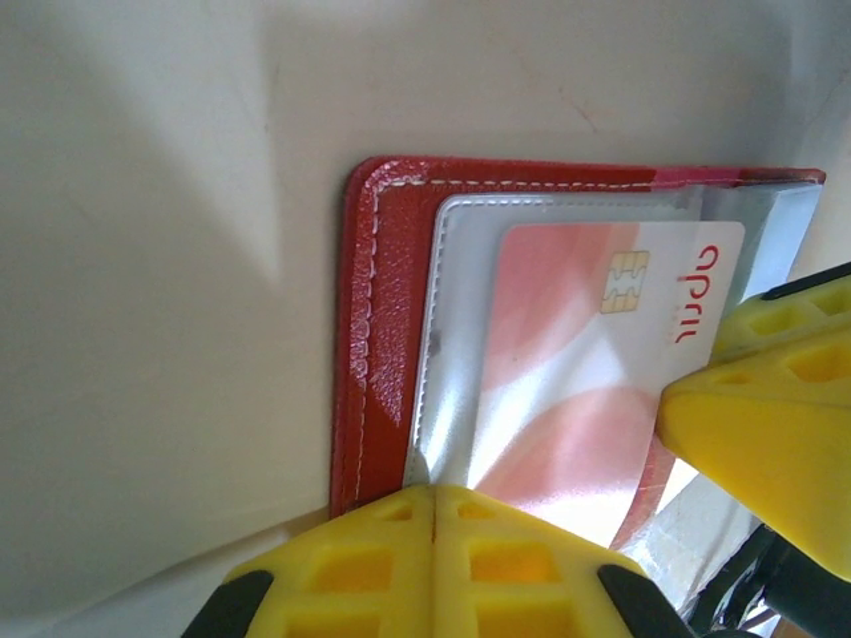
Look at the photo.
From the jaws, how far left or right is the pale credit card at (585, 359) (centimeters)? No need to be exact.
right by 3 cm
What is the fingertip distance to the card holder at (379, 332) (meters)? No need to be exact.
0.04 m
